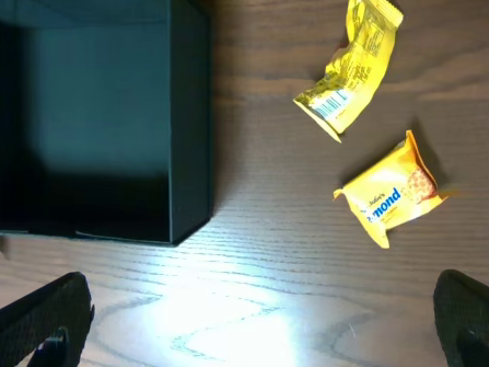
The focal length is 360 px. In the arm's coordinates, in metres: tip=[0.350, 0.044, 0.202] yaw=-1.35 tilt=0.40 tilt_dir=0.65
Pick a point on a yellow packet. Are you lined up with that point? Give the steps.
Yellow packet: at (334, 102)
Spot straight below the gripper: (301, 193)
Gap right in the image ~ 0.025 m
Gap up in the image ~ 0.073 m
Image right, in the arm's axes = (cos(yaw), sin(yaw)) = (cos(-1.35), sin(-1.35)) = (0.219, -0.976)
Image up, in the arm's axes = (-sin(yaw), cos(yaw)) = (0.976, 0.219)
Move = gap right * image right + gap up * image up = 0.025 * (0.219, -0.976) + 0.073 * (0.976, 0.219) = (0.077, -0.008) m
New position = tip + move = (0.350, 0.044) + (0.077, -0.008) = (0.427, 0.036) m
Length of the move = sqrt(0.077**2 + (-0.008)**2) = 0.077 m
Lined up (within 0.02 m)? 0.077 >= 0.02, so no
